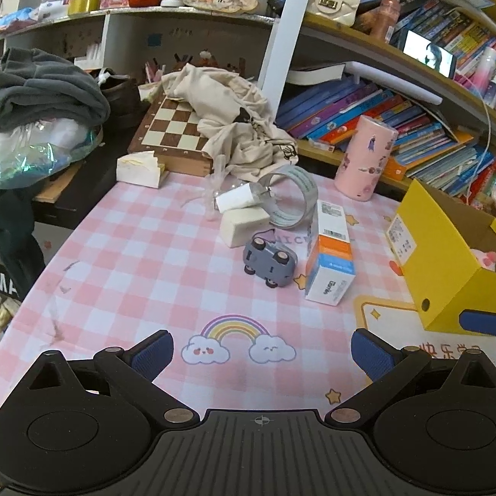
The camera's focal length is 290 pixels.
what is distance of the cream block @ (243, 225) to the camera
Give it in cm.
roughly 33.6 cm
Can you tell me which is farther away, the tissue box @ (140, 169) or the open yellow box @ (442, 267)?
the tissue box
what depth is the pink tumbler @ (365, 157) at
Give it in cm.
roughly 49.1 cm
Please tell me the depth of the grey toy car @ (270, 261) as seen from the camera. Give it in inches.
roughly 12.1 in
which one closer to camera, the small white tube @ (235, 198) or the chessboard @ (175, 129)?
the small white tube
